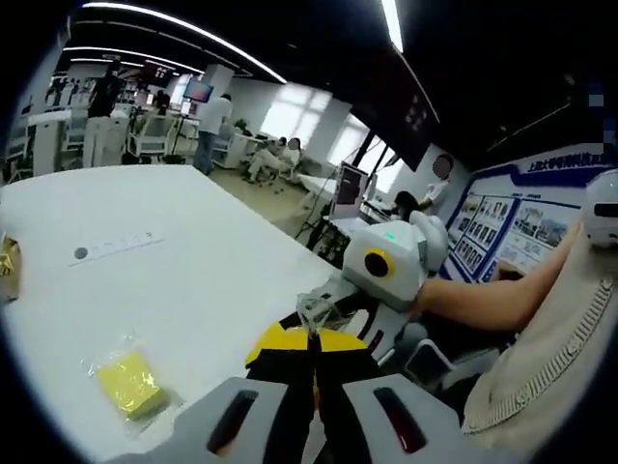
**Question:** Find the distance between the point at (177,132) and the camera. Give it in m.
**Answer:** As far as I can tell, the point at (177,132) is 2.83 m from the camera.

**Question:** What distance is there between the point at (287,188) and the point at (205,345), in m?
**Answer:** As the crow flies, the point at (287,188) to the point at (205,345) is 4.49 m.

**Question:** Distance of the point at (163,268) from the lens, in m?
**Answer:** The distance from the camera to the point at (163,268) comes out to 0.37 m.

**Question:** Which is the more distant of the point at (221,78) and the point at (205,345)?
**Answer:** Of the point at (221,78) and the point at (205,345), the camera is farther from the point at (221,78).

